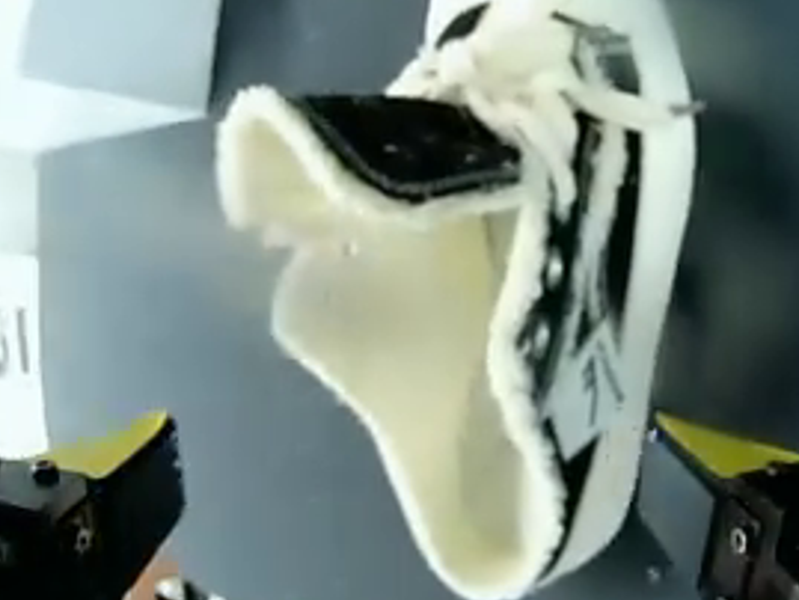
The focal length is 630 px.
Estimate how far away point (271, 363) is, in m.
0.359
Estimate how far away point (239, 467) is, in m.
0.376
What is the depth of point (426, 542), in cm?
22.1
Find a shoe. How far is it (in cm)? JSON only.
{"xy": [470, 188], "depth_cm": 14.8}
